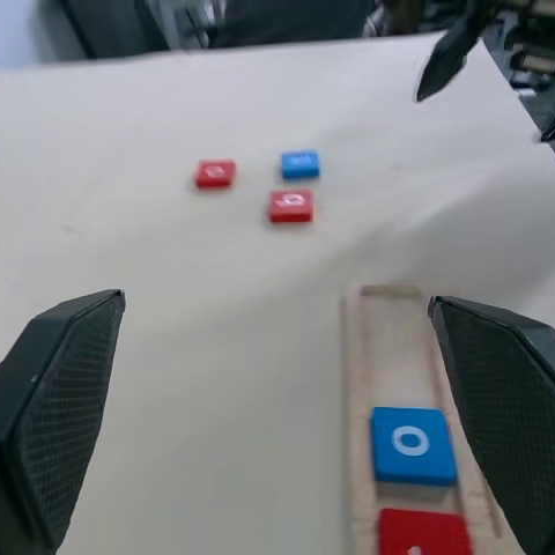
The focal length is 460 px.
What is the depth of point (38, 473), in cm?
6.2
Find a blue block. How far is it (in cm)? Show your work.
Pixel: (413, 450)
Edge pixels: (374, 446), (451, 446)
Size in pixels = 451 - 374 = 77 px
True size ≈ 3.1 cm
Distance = focal length · true size / size in pixels = 460 · 3.1 / 77 = 18.5 cm
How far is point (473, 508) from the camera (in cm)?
17.0
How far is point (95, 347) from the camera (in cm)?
8.2
